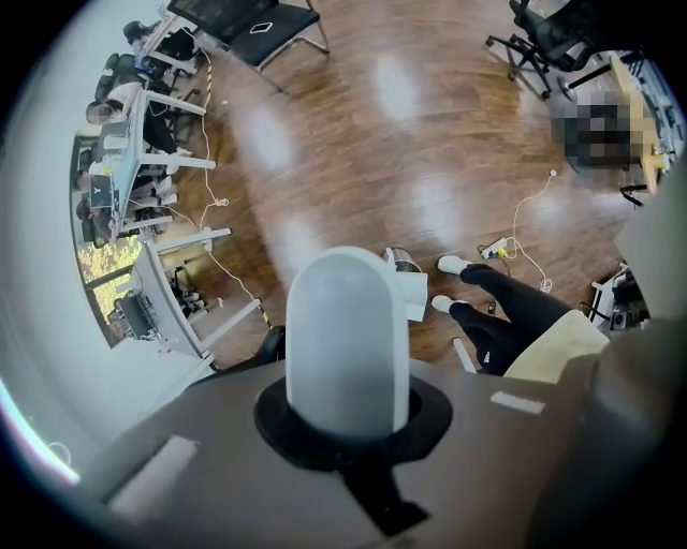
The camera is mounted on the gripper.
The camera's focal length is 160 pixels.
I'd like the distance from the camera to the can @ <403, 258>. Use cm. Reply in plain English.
From the lens, the can @ <403, 258> is about 85.2 centimeters away.
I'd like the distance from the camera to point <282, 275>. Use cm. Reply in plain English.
From the lens, point <282, 275> is about 128.6 centimeters away.
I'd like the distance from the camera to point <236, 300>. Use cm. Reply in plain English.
From the lens, point <236, 300> is about 151.4 centimeters away.
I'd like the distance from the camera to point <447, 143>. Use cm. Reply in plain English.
From the lens, point <447, 143> is about 75.7 centimeters away.
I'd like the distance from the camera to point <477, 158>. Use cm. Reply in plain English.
From the lens, point <477, 158> is about 74.3 centimeters away.
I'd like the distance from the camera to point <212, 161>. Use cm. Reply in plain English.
From the lens, point <212, 161> is about 101.8 centimeters away.
